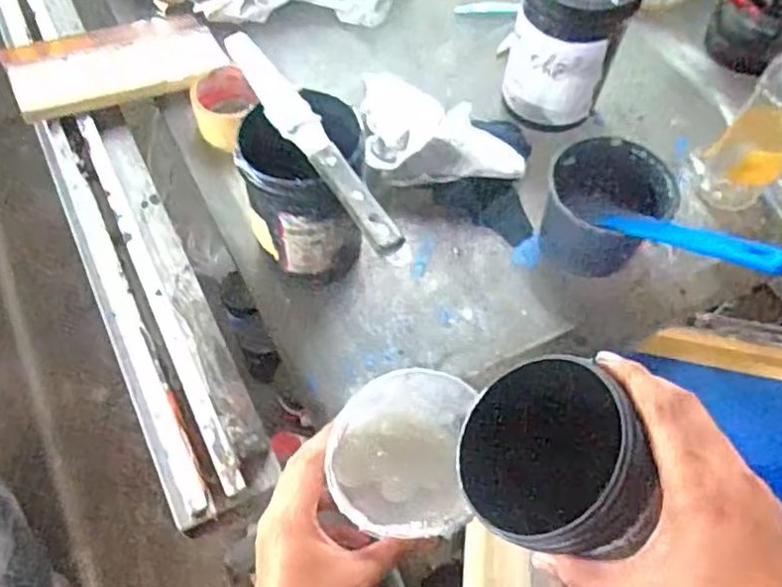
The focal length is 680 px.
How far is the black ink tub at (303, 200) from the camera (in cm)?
61.6
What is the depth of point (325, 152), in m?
0.530
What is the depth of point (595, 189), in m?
0.611
